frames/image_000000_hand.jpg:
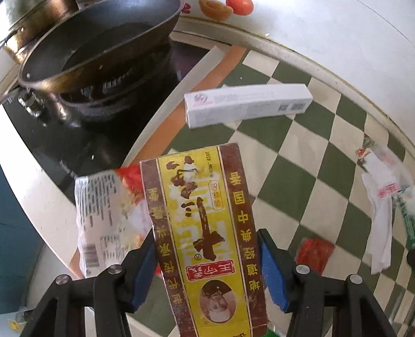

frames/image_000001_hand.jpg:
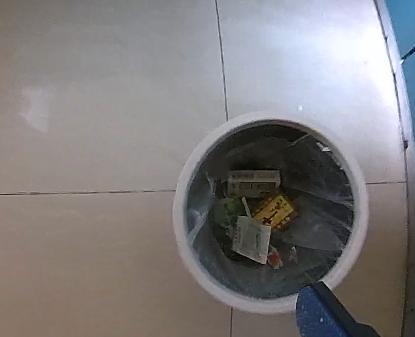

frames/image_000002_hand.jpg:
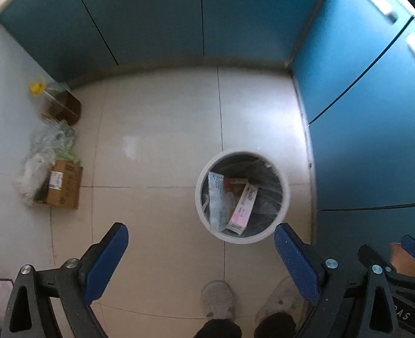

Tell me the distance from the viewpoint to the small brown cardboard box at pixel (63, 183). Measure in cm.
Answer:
59.1cm.
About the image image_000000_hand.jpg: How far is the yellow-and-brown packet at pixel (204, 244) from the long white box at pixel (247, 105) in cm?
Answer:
24.2cm.
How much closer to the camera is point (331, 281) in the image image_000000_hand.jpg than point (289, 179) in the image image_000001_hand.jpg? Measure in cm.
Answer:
54.6cm.
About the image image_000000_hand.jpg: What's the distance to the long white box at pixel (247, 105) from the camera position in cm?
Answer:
28.4cm.
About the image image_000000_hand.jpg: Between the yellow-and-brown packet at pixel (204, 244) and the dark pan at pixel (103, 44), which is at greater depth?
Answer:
The dark pan.
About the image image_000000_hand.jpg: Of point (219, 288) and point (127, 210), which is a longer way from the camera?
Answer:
Point (127, 210).
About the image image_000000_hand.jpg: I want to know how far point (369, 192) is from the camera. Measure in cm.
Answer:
26.1cm.
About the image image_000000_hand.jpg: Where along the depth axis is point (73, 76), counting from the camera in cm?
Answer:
19.6cm.
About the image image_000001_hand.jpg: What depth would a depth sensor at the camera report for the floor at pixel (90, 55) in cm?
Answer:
72.3cm.
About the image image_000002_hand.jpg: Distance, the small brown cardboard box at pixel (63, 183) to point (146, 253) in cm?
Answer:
44.6cm.
